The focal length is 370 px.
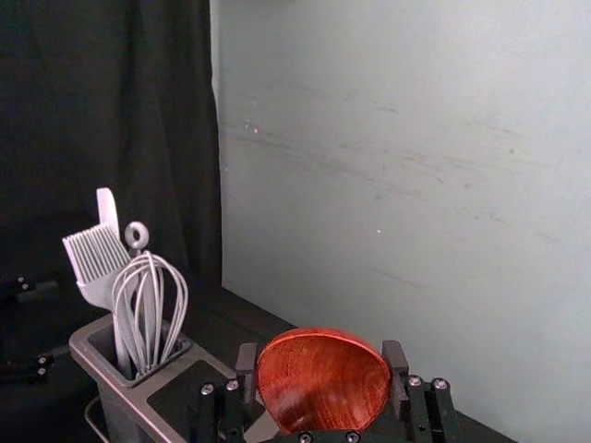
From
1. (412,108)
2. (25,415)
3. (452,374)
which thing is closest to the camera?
(25,415)

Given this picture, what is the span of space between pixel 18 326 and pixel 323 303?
59.4 cm

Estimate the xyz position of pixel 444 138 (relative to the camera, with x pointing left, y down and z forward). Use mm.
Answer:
(-250, -139, 604)

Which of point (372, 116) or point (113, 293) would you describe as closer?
point (113, 293)

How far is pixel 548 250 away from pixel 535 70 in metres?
0.276

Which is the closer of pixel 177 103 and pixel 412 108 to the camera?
pixel 412 108

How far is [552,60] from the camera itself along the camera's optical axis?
0.495m

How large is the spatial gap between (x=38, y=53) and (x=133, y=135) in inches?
8.42

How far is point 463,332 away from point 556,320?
6.21 inches

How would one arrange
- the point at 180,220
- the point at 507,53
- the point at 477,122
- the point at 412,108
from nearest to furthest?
the point at 507,53 < the point at 477,122 < the point at 412,108 < the point at 180,220

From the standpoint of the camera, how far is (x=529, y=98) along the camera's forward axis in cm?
52.2

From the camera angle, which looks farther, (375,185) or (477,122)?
(375,185)

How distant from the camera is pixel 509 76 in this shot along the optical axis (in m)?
0.526

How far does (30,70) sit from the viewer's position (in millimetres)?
614

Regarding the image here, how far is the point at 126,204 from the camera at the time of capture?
83.5cm

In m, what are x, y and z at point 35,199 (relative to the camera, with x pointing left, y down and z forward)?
(0.506, -0.044, 0.703)

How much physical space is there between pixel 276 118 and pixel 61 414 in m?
0.614

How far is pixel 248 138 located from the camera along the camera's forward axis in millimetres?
830

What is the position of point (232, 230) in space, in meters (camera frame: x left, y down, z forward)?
(0.166, 0.021, 0.964)

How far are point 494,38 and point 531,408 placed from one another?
2.164ft

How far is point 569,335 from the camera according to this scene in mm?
602

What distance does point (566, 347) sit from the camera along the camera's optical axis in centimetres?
61.1

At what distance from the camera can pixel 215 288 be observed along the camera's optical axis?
0.587 metres
